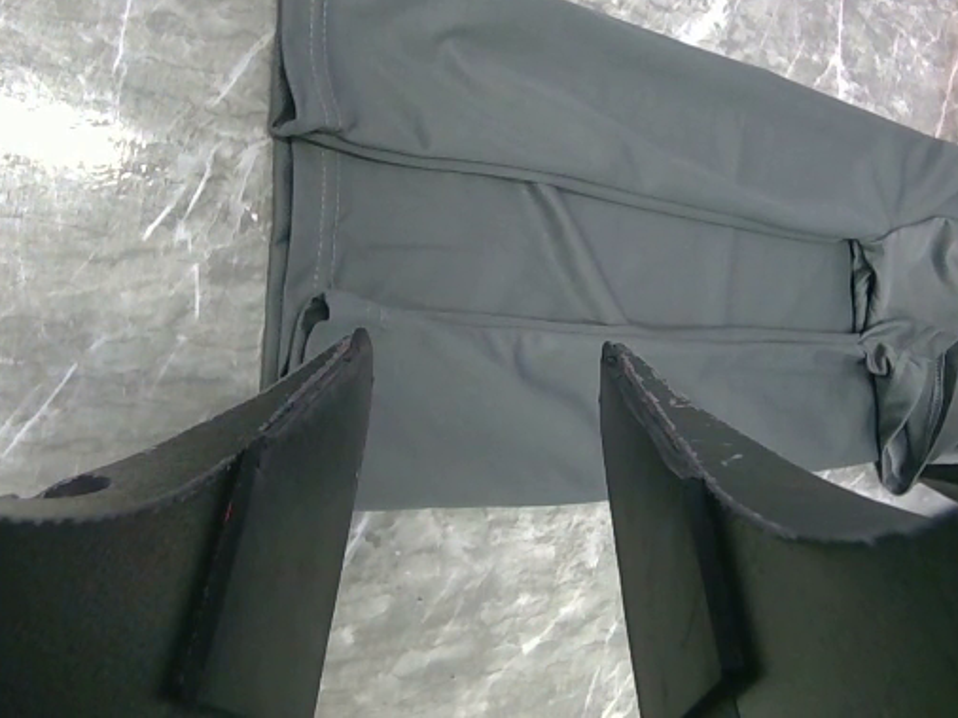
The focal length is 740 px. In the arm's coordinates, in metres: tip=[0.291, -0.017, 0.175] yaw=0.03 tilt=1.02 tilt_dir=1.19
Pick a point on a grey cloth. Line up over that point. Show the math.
Grey cloth: at (523, 179)
Where the gripper would land: (271, 318)
Gap right in the image ≈ 0.110 m
Gap up in the image ≈ 0.063 m
Image right, in the arm's axes = (cos(yaw), sin(yaw)) = (cos(0.03), sin(0.03)) = (1.000, 0.030)
Image up, in the arm's axes = (-sin(yaw), cos(yaw)) = (-0.030, 1.000)
Move = gap right × image right + gap up × image up = 0.110 × (1.000, 0.030) + 0.063 × (-0.030, 1.000) = (0.108, 0.066) m
New position = tip + move = (0.291, -0.017) + (0.108, 0.066) = (0.399, 0.049) m
Length of the move = √(0.108² + 0.066²) = 0.127 m
Lined up before the move (within 0.02 m)? 0.127 ≥ 0.02, so no
